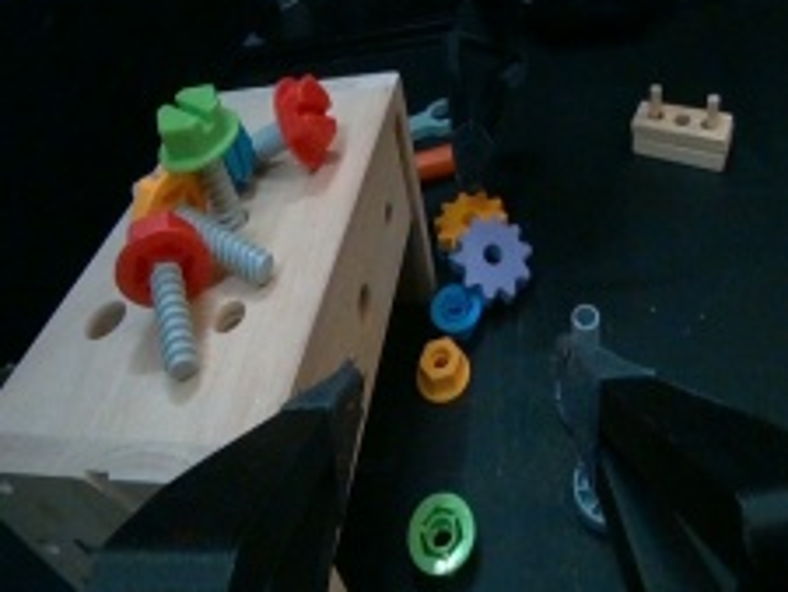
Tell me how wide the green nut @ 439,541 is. 1.3 inches
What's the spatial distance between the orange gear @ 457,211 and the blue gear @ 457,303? 2.6 inches
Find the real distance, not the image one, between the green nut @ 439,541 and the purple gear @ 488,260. 6.5 inches
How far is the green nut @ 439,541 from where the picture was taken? 11.0 inches
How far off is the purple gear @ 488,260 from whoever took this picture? 15.6 inches
